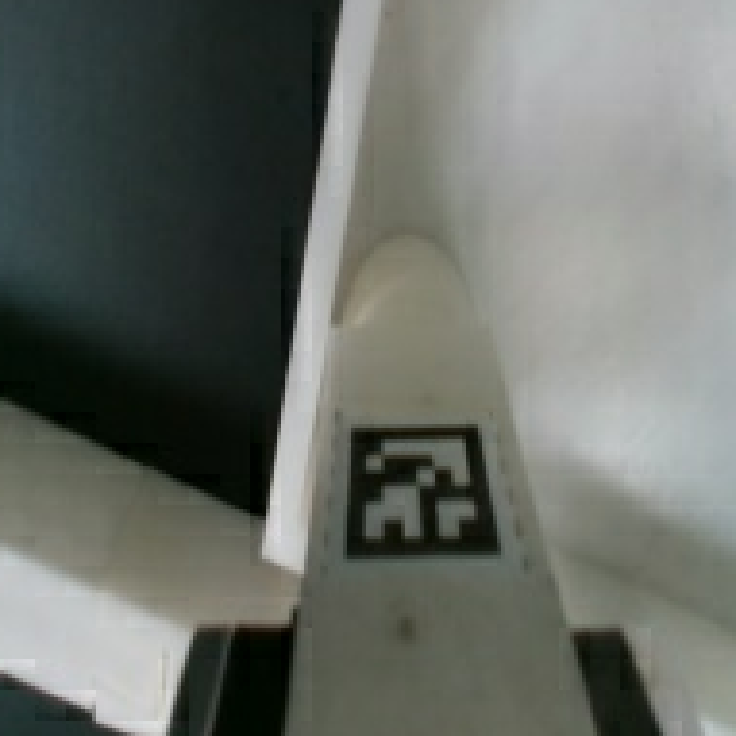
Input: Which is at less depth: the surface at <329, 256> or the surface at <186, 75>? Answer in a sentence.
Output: When the surface at <329, 256> and the surface at <186, 75> are compared by distance to the camera, the closer is the surface at <329, 256>.
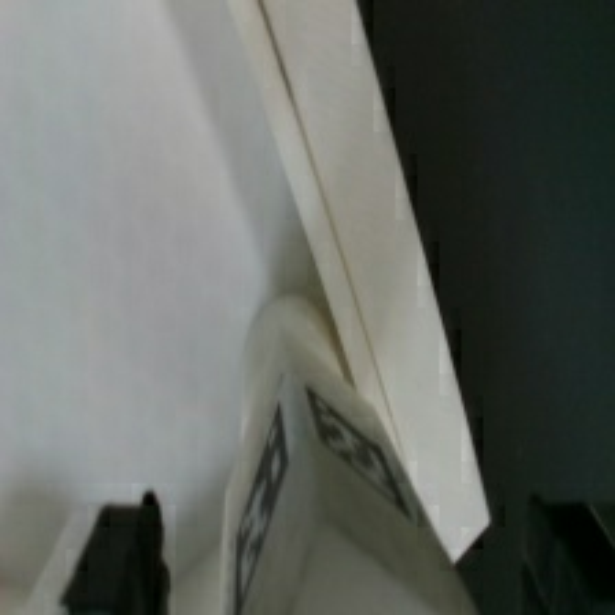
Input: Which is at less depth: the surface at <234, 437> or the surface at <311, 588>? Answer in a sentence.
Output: When the surface at <234, 437> and the surface at <311, 588> are compared by distance to the camera, the closer is the surface at <311, 588>.
